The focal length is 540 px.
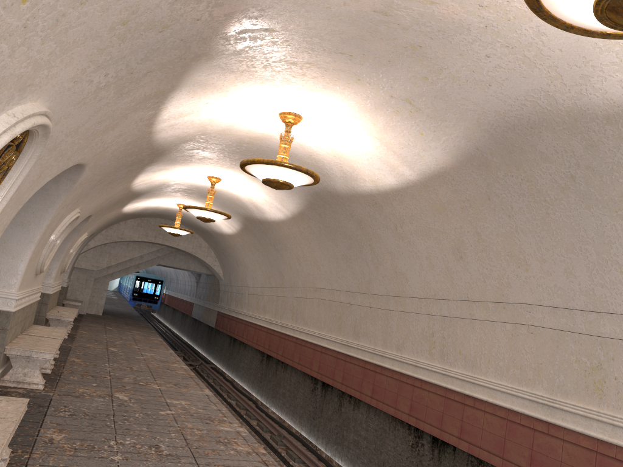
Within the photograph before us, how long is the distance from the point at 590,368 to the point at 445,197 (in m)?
2.46

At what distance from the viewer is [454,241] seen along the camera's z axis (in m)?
6.94

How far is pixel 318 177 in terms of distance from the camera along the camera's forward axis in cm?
651

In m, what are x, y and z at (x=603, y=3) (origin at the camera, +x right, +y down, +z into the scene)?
(1.18, -0.93, 2.18)

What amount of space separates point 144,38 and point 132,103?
5.01 feet

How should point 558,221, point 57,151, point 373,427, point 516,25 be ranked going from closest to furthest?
point 516,25 < point 57,151 < point 558,221 < point 373,427

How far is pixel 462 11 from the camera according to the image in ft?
12.9

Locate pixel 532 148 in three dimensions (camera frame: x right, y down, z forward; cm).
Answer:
(206, -79, 502)

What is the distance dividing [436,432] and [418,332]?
4.82 ft

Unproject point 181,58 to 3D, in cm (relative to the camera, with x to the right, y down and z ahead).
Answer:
(-105, -142, 437)

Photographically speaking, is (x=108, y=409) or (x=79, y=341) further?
(x=79, y=341)

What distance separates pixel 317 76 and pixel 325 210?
14.6 feet

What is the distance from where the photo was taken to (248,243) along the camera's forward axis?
1565 centimetres

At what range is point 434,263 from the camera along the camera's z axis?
7544mm

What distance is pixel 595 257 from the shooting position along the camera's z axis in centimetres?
509

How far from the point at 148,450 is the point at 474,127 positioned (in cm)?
461

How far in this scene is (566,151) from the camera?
4756 millimetres

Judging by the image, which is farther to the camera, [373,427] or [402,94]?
[373,427]

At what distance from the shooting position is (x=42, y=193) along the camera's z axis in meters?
6.88

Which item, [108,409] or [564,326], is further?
[108,409]

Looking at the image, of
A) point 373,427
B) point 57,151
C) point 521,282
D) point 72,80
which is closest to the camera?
point 72,80

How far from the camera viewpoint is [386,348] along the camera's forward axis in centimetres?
899

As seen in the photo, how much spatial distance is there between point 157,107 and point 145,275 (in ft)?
113
